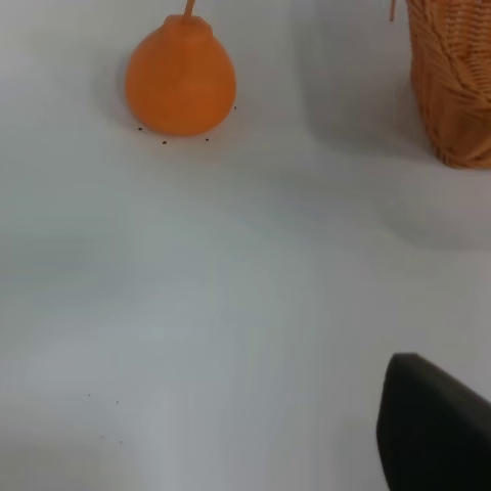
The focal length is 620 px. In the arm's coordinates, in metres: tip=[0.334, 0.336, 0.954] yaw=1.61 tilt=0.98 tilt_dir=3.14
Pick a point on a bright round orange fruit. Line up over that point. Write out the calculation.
Bright round orange fruit: pixel (181, 79)
Spot straight below the gripper: below the image
Error right in the image ≈ 0.020 m
Error up in the image ≈ 0.294 m
Image right, in the arm's axes = (cos(yaw), sin(yaw)) = (cos(1.61), sin(1.61)) = (-0.039, 0.999)
Image up, in the arm's axes = (-sin(yaw), cos(yaw)) = (-0.999, -0.039)
Move = error right * image right + error up * image up = 0.020 * (-0.039, 0.999) + 0.294 * (-0.999, -0.039) = (-0.294, 0.009) m
Target = tip + move = (0.334, 0.336) + (-0.294, 0.009) = (0.040, 0.345) m
Distance to move = sqrt((-0.294)^2 + 0.009^2) = 0.294 m
Lined up before moving (within 0.02 m)? 0.294 >= 0.02, so no
